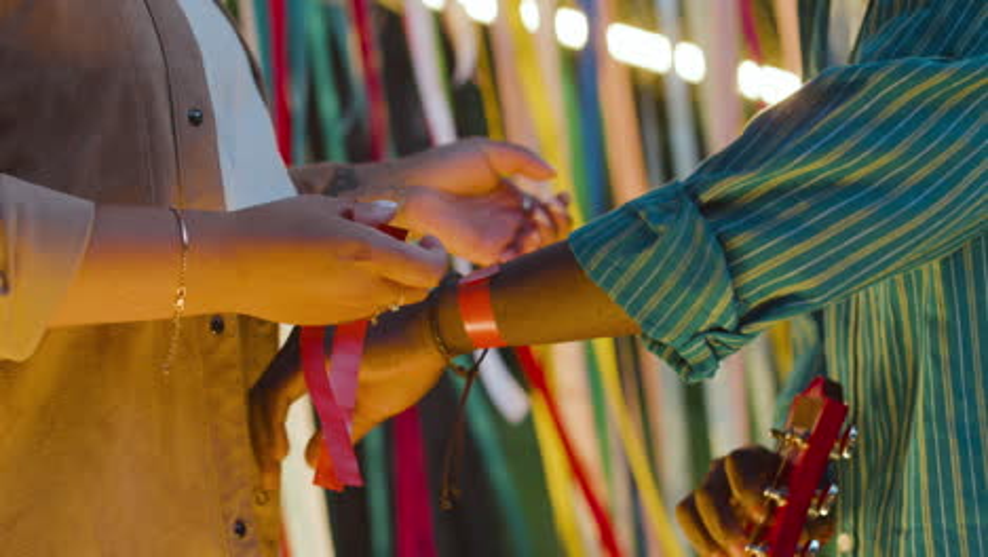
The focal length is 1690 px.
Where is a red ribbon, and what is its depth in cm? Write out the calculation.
Location: (336, 393)
Opposite edges: (328, 488), (378, 226)
Span in pixels = sqrt((378 - 328)^2 + (488 - 226)^2) = 267 px
Actual span: about 20.3 cm
Depth = focal length * actual span / span in pixels = 1690 * 20.3 / 267 = 128.5 cm
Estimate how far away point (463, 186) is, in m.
1.558
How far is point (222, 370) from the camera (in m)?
1.315
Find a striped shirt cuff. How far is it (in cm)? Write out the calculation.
Location: (666, 277)
Opposite edges: (619, 207), (718, 359)
Span in pixels = sqrt((718 - 619)^2 + (359 - 207)^2) = 181 px
Actual span: about 12.5 cm
Depth = focal length * actual span / span in pixels = 1690 * 12.5 / 181 = 116.7 cm
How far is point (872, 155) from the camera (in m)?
1.123
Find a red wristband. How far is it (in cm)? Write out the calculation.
Location: (480, 309)
Opposite edges: (473, 273), (484, 347)
Span in pixels = sqrt((484 - 473)^2 + (347 - 273)^2) = 75 px
Actual span: about 5.6 cm
Depth = focal length * actual span / span in pixels = 1690 * 5.6 / 75 = 126.2 cm
